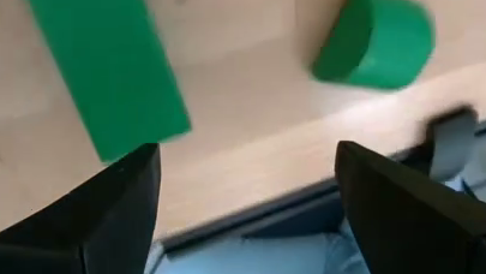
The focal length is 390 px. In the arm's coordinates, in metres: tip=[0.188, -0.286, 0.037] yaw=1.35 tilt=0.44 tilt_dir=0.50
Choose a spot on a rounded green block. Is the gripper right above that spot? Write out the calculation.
Rounded green block: at (373, 39)
Spot straight below the gripper: (198, 70)
Offset right in the picture ≈ 0.058 m
Offset up in the picture ≈ 0.015 m
Picture right, in the arm's axes = (cos(yaw), sin(yaw)) = (cos(1.35), sin(1.35)) = (0.219, 0.976)
Picture up, in the arm's axes = (-sin(yaw), cos(yaw)) = (-0.976, 0.219)
Move = offset right * picture right + offset up * picture up = 0.058 * (0.219, 0.976) + 0.015 * (-0.976, 0.219) = (-0.002, 0.060) m
Goal = tip + move = (0.188, -0.286) + (-0.002, 0.060) = (0.186, -0.226) m
Length of the move = sqrt((-0.002)^2 + 0.060^2) = 0.060 m
Lined up (within 0.02 m)? 0.060 >= 0.02, so no
